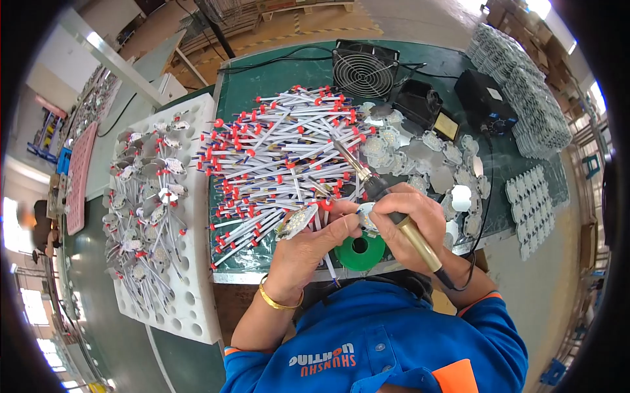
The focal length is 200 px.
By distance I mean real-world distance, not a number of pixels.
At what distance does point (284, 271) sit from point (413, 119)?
0.372 m

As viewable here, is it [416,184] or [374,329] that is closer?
[374,329]

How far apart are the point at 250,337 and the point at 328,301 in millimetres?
194

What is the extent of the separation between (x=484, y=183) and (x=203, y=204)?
0.591m

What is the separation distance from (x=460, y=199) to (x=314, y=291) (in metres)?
0.379

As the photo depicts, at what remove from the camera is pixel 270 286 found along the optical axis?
0.208 meters

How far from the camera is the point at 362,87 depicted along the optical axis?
35.2 cm

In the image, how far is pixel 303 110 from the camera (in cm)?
31.9

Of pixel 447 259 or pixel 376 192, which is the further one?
pixel 447 259

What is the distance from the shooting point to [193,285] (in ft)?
0.997

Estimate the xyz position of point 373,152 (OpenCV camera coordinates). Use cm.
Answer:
(11.1, -8.5, 33.9)

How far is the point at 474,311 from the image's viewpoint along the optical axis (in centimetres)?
19.7

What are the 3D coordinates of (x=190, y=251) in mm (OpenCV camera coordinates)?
(-222, 95, 316)

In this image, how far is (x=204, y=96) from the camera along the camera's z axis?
1.297ft

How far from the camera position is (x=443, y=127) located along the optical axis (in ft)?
1.083

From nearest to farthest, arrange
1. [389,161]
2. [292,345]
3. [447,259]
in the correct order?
[447,259]
[292,345]
[389,161]

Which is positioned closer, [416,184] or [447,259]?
[447,259]

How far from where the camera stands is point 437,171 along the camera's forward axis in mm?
312

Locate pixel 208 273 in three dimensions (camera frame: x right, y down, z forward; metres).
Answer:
(-0.201, 0.144, 0.341)

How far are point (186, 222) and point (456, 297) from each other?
508 mm

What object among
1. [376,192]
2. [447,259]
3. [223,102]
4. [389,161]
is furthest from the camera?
[223,102]

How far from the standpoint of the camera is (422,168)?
0.323m

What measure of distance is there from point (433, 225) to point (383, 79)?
0.948ft
